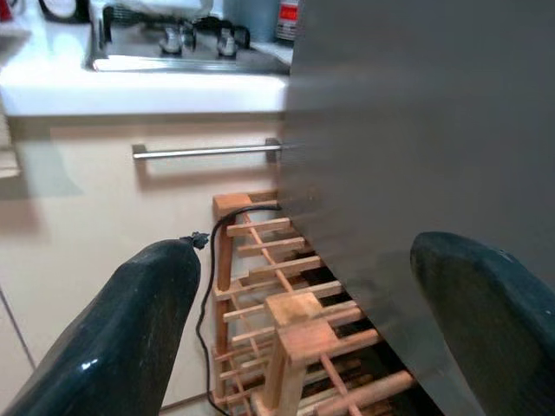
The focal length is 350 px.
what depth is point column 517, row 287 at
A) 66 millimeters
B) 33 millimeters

A) 66 millimeters

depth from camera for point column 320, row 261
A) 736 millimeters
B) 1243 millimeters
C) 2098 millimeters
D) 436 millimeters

D) 436 millimeters

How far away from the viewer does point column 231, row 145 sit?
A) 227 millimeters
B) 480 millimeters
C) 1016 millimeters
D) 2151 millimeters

B) 480 millimeters

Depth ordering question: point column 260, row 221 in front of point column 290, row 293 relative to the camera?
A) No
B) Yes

A) No

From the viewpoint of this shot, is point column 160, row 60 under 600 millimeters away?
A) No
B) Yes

B) Yes

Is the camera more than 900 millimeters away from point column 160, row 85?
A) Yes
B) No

B) No

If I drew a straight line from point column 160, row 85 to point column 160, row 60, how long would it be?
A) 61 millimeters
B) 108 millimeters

A) 61 millimeters

